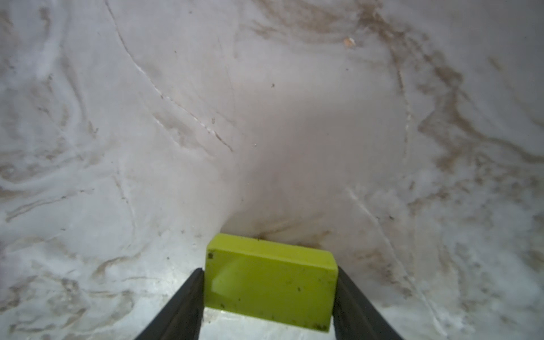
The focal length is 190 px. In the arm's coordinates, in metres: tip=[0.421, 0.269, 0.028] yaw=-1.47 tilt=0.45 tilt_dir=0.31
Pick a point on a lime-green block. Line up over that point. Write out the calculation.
Lime-green block: at (269, 282)
Where the gripper would land: (265, 277)
Error right in the image ≈ 0.002 m
Error up in the image ≈ 0.003 m
Image right, in the arm's axes = (cos(yaw), sin(yaw)) = (cos(-1.47), sin(-1.47)) = (0.101, -0.995)
Image up, in the arm's axes = (-sin(yaw), cos(yaw)) = (0.995, 0.101)
Move = error right × image right + error up × image up = 0.002 × (0.101, -0.995) + 0.003 × (0.995, 0.101) = (0.003, -0.002) m
Goal = tip + move = (0.421, 0.269) + (0.003, -0.002) = (0.424, 0.267) m
Distance to move = √(0.003² + (-0.002)²) = 0.004 m
Already lined up (within 0.02 m)? 0.004 < 0.02, so yes
